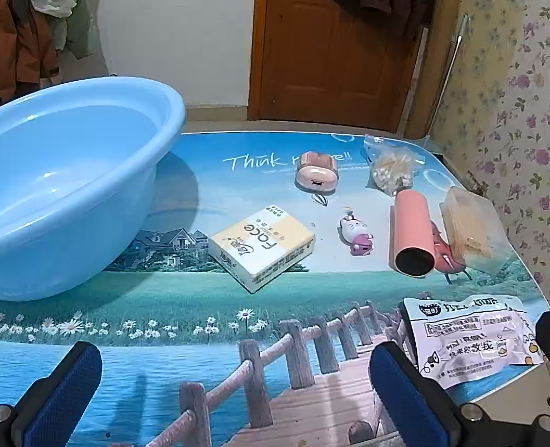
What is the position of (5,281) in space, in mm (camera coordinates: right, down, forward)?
(-157, 31, 137)

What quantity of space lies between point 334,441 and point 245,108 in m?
1.69

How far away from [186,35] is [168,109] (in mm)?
1430

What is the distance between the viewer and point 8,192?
0.818 feet

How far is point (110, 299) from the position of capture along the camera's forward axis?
7.69 inches

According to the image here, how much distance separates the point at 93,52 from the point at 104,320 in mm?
1421

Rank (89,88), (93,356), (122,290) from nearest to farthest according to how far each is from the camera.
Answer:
(93,356), (122,290), (89,88)

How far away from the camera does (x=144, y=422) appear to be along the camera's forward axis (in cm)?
13.9

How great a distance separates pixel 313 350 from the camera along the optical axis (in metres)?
0.19

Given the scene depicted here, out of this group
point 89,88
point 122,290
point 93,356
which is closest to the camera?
point 93,356

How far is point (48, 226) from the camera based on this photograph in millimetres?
116

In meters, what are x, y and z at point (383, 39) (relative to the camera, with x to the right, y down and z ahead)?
(0.601, -0.980, 1.441)

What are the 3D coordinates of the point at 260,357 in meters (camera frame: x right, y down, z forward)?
(-0.007, 0.081, 0.181)

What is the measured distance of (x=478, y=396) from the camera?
16.9cm

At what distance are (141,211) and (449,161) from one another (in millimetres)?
1653

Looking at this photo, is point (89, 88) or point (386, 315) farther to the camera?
point (89, 88)

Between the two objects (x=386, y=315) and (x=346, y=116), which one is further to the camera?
(x=346, y=116)

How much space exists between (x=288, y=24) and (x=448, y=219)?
1436 millimetres

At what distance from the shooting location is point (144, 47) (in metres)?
1.32

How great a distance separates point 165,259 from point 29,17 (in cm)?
105.0

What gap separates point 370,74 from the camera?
5.184 feet

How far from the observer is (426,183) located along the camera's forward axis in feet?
1.23

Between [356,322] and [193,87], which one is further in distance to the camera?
[193,87]
